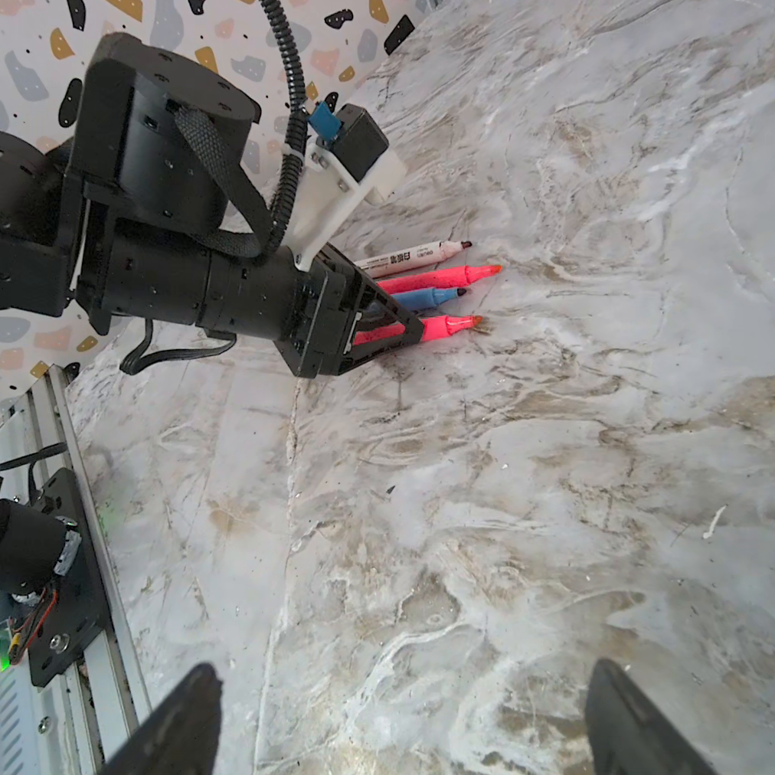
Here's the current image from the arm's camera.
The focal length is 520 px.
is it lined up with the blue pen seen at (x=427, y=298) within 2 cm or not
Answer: nope
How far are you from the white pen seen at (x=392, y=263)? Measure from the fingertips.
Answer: 37.9 cm
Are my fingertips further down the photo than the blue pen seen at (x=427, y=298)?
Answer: yep
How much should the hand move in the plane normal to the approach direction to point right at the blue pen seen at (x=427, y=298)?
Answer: right 2.3 cm, then down 3.1 cm
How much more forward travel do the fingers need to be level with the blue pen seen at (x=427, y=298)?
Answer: 32.8 cm
